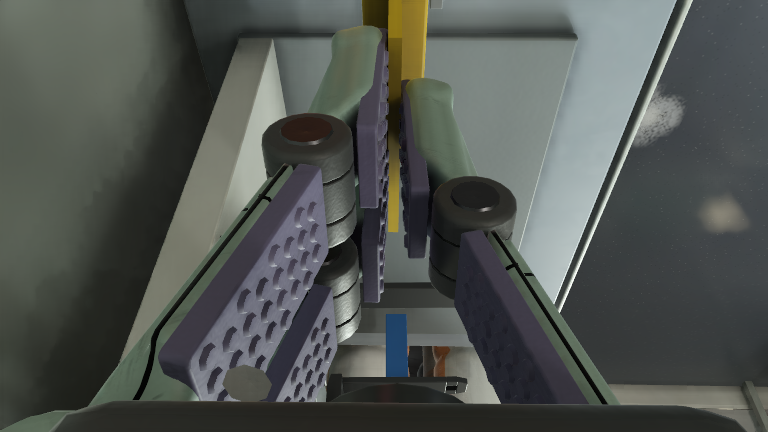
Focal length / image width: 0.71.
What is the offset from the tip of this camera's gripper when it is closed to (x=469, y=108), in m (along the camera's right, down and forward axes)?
(0.053, -0.052, 0.225)

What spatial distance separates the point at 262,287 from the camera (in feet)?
0.226

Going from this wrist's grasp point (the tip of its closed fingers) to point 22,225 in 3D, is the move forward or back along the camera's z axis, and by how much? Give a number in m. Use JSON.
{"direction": "forward", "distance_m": 0.061}

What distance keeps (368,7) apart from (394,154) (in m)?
0.041

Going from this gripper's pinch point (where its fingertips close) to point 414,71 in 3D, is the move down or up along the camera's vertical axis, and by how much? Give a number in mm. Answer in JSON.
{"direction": "up", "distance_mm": 26}

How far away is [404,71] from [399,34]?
0.043 metres

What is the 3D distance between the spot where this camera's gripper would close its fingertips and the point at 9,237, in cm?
14.2

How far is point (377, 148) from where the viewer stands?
0.316 ft

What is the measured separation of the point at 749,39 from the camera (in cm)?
119.3

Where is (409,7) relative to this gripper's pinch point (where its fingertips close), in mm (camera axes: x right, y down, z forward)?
(5, -39, 17)

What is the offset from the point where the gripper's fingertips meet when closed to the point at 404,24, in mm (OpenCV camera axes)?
(3, -36, 21)

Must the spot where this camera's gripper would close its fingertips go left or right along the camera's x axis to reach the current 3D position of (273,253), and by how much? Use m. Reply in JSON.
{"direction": "left", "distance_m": 0.017}

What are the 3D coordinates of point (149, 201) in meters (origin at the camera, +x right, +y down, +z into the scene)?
(-0.124, -0.008, 0.291)

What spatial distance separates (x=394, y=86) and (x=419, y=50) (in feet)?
0.113

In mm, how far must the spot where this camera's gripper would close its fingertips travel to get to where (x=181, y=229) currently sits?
127

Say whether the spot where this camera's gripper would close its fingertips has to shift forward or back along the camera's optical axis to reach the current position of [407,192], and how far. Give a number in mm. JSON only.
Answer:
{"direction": "back", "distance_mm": 28}

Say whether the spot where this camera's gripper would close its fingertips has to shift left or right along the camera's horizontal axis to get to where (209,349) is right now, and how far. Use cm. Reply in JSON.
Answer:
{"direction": "left", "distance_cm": 2.1}

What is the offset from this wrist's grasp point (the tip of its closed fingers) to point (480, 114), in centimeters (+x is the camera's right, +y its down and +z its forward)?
(6.1, -4.9, 22.9)

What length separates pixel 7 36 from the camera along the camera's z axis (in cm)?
18.5

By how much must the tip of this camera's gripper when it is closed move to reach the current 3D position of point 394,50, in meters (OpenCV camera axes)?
(0.000, -0.019, -0.009)
